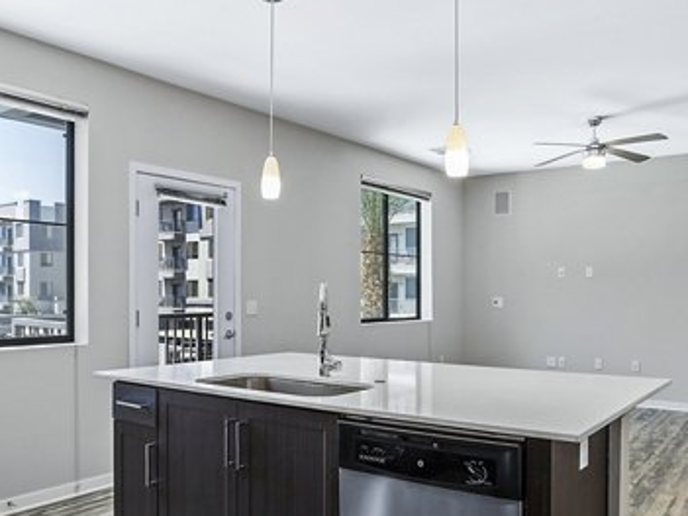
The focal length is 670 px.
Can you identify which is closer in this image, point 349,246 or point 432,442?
point 432,442

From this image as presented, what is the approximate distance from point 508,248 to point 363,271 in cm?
223

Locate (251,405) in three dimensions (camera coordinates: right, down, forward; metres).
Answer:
(-0.34, 0.55, 2.45)

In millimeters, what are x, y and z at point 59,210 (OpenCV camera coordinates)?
(-1773, -289, 4202)

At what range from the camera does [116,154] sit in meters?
4.40

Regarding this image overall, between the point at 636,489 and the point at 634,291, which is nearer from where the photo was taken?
the point at 636,489

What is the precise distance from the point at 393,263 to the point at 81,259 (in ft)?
13.2

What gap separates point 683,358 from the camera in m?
7.03

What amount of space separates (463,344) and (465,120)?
3.59 metres

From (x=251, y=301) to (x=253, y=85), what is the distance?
1.64 meters

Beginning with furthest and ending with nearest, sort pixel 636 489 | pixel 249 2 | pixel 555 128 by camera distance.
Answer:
pixel 555 128, pixel 636 489, pixel 249 2

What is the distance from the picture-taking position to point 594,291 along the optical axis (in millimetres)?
7648

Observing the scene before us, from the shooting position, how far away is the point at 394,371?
3062 millimetres

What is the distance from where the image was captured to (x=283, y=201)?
5.76m

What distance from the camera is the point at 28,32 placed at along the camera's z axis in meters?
3.88

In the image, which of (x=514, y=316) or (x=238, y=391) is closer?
(x=238, y=391)

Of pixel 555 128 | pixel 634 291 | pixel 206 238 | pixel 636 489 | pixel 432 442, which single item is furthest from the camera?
pixel 634 291

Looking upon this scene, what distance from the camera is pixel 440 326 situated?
804 centimetres

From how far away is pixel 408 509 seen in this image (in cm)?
203

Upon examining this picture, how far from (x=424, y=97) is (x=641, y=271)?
366 centimetres

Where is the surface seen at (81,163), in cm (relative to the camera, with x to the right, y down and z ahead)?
(-164, -58, 423)

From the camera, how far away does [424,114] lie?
5.69 meters

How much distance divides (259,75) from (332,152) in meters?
1.81
